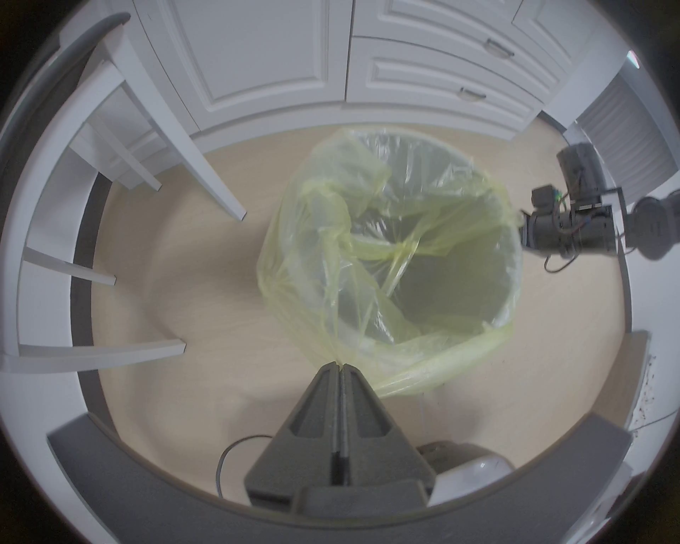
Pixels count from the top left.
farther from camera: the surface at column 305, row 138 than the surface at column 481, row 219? yes
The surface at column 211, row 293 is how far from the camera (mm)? 347 mm
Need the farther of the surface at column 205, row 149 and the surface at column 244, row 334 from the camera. the surface at column 205, row 149
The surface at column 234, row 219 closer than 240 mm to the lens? no
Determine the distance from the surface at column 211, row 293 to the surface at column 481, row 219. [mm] 471 mm
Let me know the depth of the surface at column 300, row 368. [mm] 327 mm
